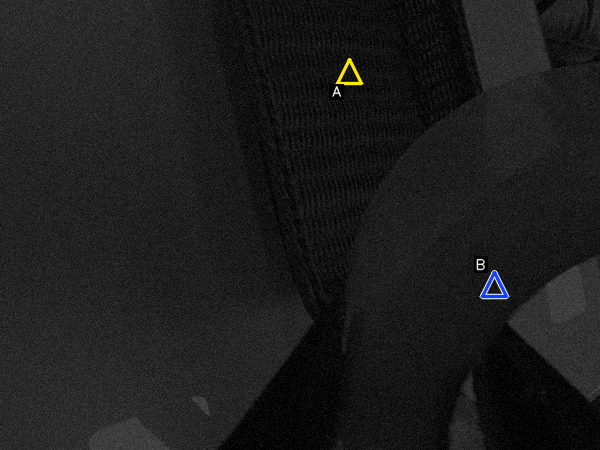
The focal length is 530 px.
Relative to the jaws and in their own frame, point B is 0.4 in to the right, 1.0 in up and 0.8 in back.
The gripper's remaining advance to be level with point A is 15.3 in.
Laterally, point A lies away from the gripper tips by 0.7 in to the left.
